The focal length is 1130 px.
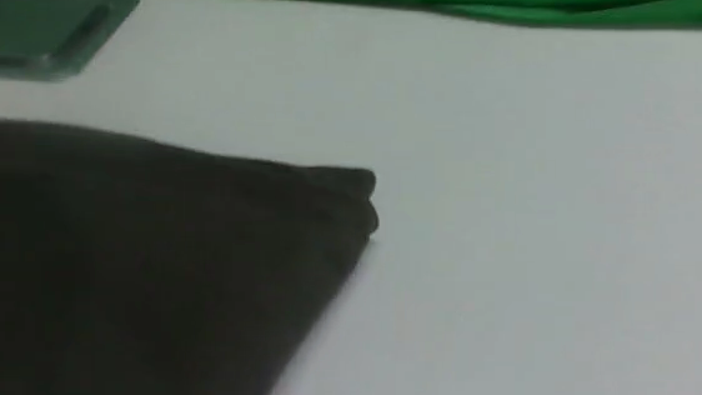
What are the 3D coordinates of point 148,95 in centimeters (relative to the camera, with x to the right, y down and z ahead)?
(-10.0, -5.0, 56.7)

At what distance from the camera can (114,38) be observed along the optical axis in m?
0.628

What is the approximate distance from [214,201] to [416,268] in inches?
3.20

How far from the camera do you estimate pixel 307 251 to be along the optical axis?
1.380ft

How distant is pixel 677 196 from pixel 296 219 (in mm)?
153

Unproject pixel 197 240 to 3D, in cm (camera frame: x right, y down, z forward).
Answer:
(-5.5, 1.5, 40.5)

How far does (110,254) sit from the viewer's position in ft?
1.285

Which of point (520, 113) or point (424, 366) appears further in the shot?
point (520, 113)

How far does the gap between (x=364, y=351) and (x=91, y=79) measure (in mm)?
265

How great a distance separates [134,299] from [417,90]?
21.8 centimetres

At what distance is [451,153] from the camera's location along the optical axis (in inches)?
19.52

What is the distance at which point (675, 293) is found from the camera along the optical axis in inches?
15.81

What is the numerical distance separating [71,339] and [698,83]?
1.041 feet

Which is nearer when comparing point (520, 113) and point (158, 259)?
point (158, 259)

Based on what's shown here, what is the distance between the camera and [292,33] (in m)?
0.612

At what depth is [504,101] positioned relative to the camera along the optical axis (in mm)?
530

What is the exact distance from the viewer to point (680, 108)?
510 millimetres

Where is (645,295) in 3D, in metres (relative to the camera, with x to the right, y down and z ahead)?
(0.106, 0.035, 0.403)

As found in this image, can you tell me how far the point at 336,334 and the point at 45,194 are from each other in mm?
118

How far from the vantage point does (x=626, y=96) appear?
1.715 feet
